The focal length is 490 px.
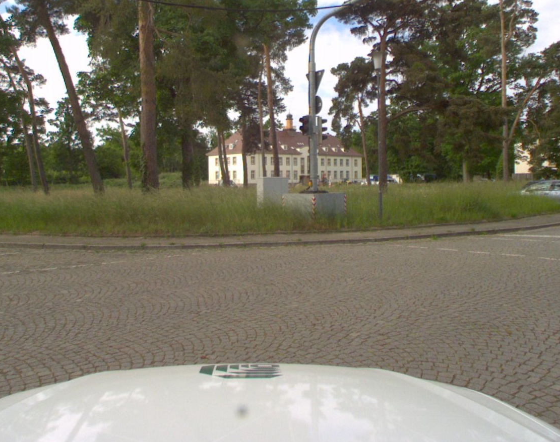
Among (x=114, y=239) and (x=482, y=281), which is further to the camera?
(x=114, y=239)

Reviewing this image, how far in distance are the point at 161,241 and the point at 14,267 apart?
4.15 m

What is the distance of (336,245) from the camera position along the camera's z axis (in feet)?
40.6

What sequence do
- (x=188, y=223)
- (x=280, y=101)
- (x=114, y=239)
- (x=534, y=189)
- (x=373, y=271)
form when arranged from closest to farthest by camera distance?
(x=373, y=271) → (x=114, y=239) → (x=188, y=223) → (x=534, y=189) → (x=280, y=101)

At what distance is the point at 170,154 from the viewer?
2522 cm

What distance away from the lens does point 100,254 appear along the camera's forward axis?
36.0 feet

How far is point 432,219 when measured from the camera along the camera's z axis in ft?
53.7

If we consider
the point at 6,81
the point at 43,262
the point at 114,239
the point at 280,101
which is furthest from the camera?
the point at 280,101

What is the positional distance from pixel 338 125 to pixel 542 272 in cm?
7249

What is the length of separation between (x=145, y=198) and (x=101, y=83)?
13.4 metres

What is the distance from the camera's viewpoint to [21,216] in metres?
14.5

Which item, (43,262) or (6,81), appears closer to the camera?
(43,262)

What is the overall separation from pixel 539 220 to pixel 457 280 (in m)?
12.5

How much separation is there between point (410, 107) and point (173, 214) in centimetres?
1869

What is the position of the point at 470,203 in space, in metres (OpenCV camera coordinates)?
(6.54, -0.69, 17.85)

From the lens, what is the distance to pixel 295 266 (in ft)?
29.6

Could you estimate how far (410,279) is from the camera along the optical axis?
7795mm

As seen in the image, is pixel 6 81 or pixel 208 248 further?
pixel 6 81

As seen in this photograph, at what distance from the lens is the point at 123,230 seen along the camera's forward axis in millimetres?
13613

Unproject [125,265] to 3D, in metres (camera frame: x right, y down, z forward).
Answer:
(-3.02, 0.84, 9.28)

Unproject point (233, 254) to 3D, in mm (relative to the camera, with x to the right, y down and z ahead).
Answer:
(-1044, 697, 10482)

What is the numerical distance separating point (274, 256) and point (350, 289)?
329 cm

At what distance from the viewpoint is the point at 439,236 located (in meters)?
14.3
